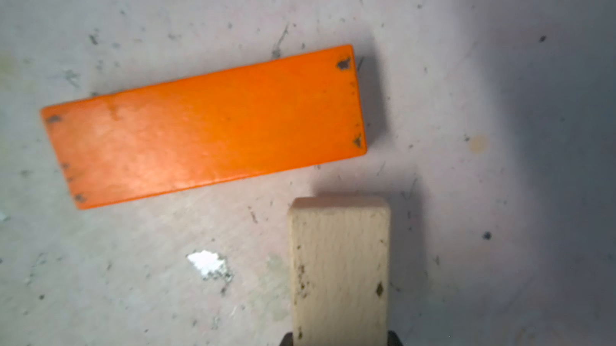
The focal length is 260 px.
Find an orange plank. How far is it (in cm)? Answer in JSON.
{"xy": [205, 127], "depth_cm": 7.5}
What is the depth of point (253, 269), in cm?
9.9
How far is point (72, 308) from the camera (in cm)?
10.1
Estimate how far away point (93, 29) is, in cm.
8.3
